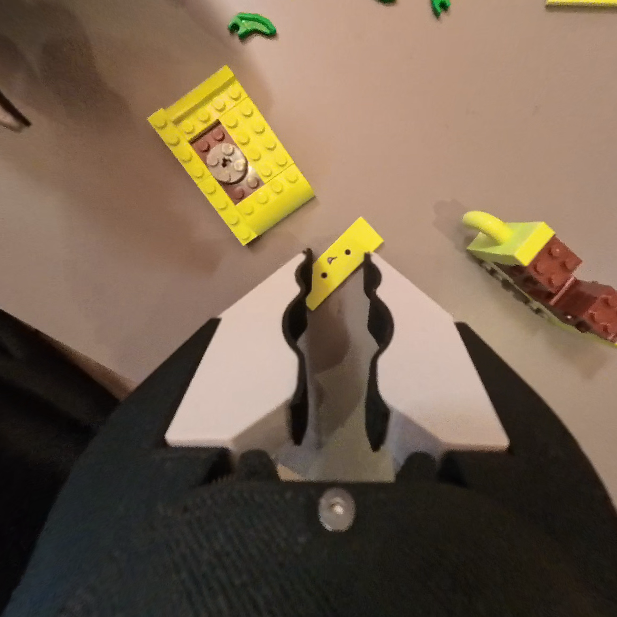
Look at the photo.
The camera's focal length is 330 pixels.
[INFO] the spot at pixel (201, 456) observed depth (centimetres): 6.5
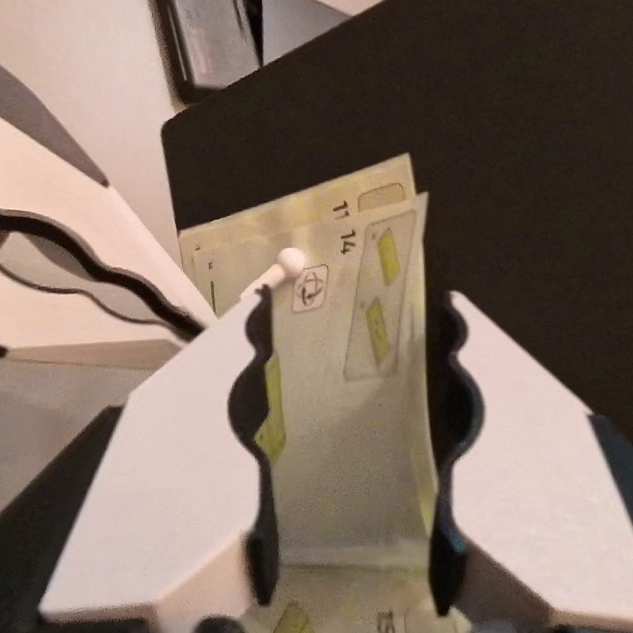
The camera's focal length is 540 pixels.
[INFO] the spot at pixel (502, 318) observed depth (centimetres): 14.7
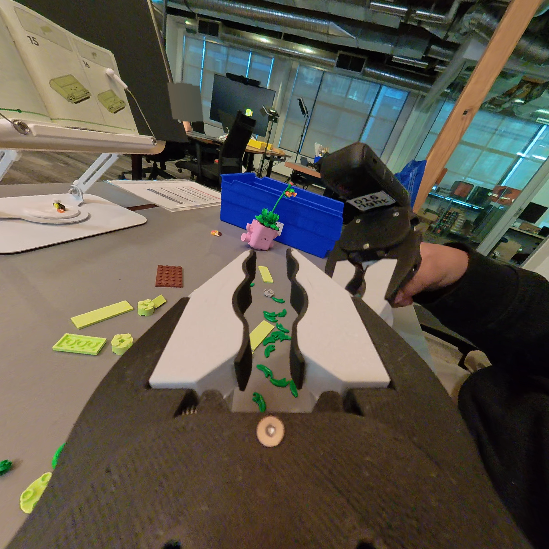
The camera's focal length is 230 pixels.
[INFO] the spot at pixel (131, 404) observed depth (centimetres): 5.8
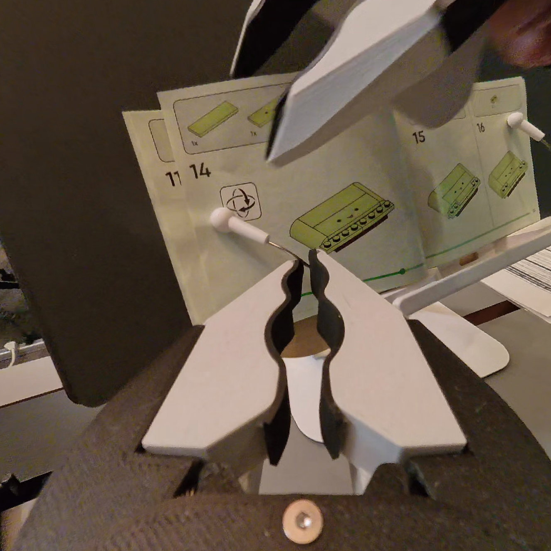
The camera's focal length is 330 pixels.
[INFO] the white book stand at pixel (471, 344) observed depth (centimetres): 32.4
